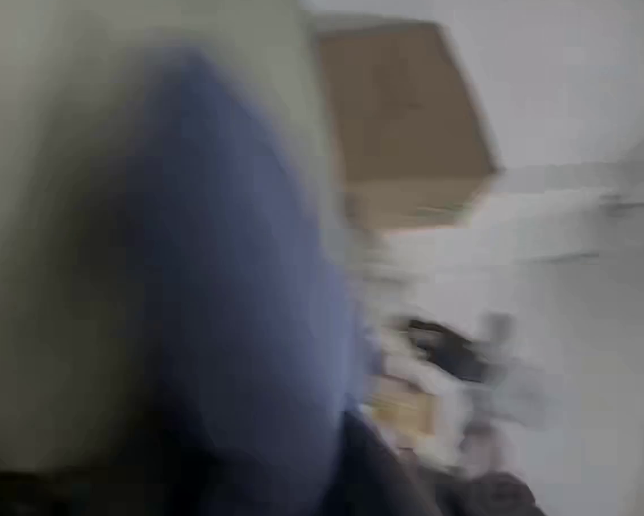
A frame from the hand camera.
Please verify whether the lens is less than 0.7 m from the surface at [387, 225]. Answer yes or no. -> No.
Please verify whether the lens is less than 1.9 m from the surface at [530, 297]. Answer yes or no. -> No.
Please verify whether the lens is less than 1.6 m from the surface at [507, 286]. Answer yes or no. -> No.
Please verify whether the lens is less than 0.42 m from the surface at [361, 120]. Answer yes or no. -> No.
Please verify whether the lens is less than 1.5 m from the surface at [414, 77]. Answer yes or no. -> Yes.
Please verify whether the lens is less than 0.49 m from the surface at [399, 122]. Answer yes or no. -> No.
